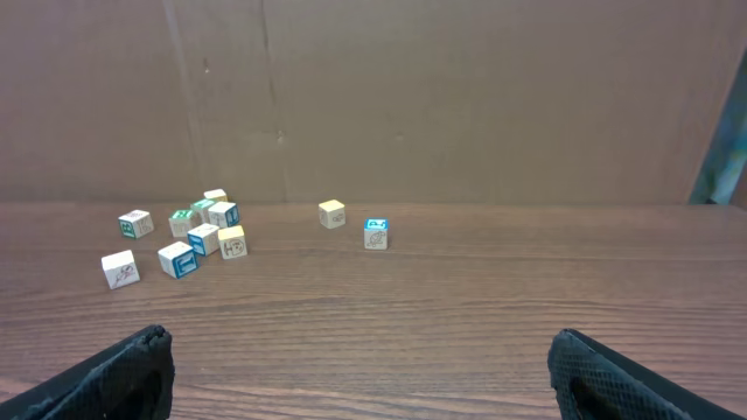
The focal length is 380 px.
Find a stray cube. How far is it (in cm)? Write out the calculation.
Location: (177, 257)
Endpoints: (162, 267), (194, 251)
Size in pixels = sqrt((194 - 162)^2 + (267 - 251)^2) = 36 px
Actual size ≈ 4.0 cm
Depth = focal length * actual size / size in pixels = 380 * 4.0 / 36 = 42.2 cm
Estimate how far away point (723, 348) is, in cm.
33.2
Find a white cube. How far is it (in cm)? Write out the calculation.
Location: (118, 263)
Endpoints: (115, 254), (125, 284)
Size in pixels = sqrt((125 - 115)^2 + (284 - 254)^2) = 32 px
Actual size ≈ 3.6 cm
Depth = focal length * actual size / size in pixels = 380 * 3.6 / 32 = 42.8 cm
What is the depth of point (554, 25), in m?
0.519
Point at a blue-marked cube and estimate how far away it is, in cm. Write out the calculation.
Location: (224, 211)
Endpoints: (209, 214), (238, 214)
Size in pixels = 238 - 209 = 29 px
Actual size ≈ 4.0 cm
Depth = focal length * actual size / size in pixels = 380 * 4.0 / 29 = 52.4 cm
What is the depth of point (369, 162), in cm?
62.2
